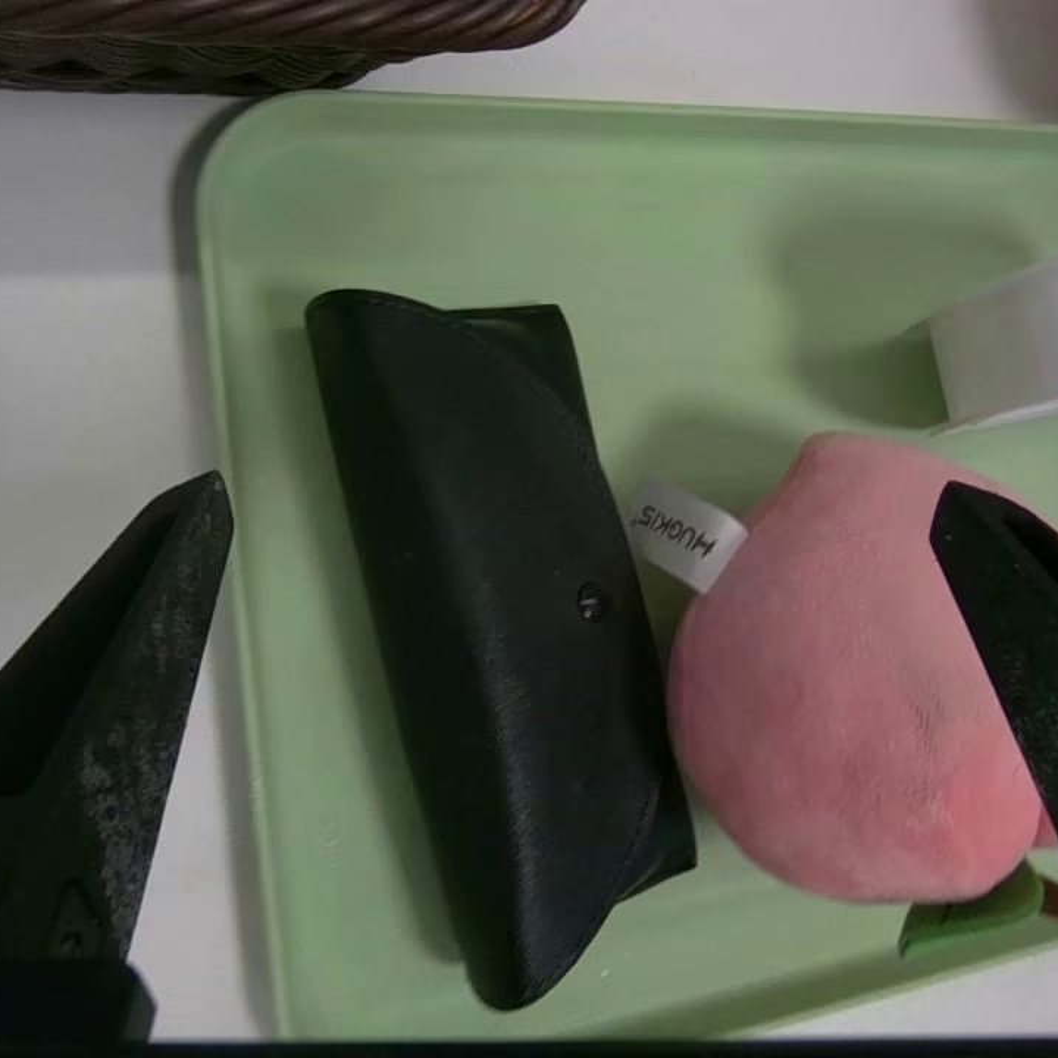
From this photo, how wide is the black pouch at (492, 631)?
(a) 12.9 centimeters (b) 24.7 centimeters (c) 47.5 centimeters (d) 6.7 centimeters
(d)
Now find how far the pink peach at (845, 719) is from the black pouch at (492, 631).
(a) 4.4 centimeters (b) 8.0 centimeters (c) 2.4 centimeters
(b)
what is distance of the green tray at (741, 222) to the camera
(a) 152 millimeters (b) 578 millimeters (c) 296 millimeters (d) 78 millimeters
(c)
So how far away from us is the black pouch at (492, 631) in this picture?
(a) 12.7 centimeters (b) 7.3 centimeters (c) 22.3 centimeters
(c)
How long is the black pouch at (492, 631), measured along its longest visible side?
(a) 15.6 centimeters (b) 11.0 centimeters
(a)
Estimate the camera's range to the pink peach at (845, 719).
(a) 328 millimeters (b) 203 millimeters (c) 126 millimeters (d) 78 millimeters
(b)
